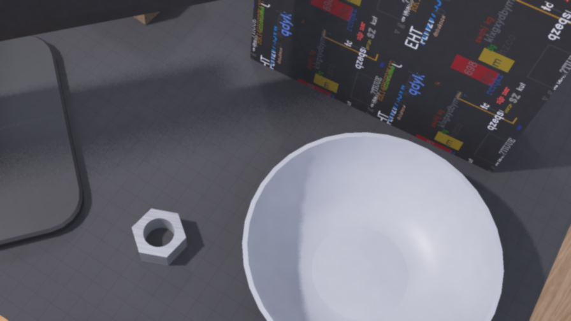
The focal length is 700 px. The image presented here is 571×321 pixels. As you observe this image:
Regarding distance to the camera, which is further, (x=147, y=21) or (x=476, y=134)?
(x=147, y=21)

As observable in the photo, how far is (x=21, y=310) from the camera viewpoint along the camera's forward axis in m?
0.455

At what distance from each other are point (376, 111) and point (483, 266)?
14.7 cm

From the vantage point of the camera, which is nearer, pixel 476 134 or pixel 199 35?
pixel 476 134

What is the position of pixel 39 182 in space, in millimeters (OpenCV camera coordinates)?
(-171, 15, 487)

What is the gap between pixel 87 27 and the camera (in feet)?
1.850

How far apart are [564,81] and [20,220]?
1.430ft

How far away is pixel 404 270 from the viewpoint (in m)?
0.486

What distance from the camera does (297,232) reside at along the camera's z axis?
48.6 centimetres

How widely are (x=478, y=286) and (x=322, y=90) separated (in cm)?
19.3

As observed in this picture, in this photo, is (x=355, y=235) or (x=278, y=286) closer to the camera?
(x=278, y=286)

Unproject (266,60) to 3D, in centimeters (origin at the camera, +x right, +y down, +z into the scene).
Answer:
(-1.5, -7.9, 55.4)

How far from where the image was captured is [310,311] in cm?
46.4

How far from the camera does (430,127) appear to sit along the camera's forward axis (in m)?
0.522

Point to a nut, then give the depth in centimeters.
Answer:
(155, 222), 48.0 centimeters

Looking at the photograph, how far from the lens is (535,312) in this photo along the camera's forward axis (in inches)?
55.42

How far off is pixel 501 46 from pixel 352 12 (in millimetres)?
99

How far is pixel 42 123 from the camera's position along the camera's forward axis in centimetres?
50.9

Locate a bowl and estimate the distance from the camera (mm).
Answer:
[371, 236], 495 mm
